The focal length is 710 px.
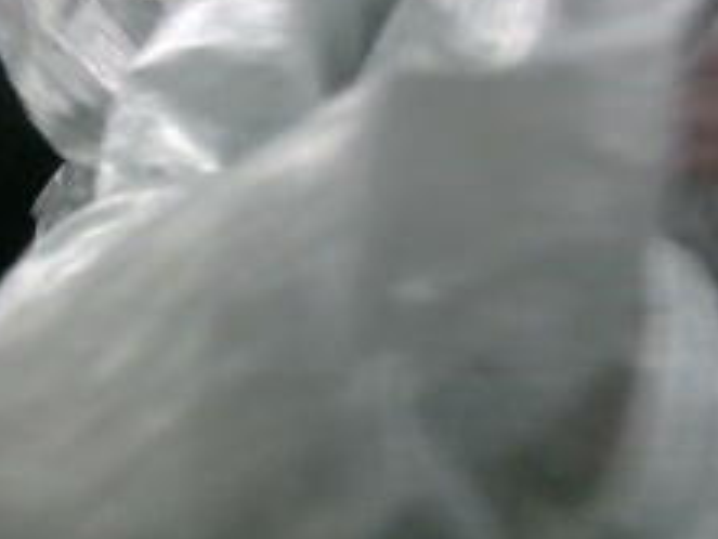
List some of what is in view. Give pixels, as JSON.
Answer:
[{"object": "blurred bag", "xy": [391, 303]}]

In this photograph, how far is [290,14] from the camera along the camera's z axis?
0.067 m

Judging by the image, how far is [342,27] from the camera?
0.067 meters

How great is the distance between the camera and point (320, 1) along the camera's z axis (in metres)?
0.066

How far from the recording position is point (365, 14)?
0.221ft
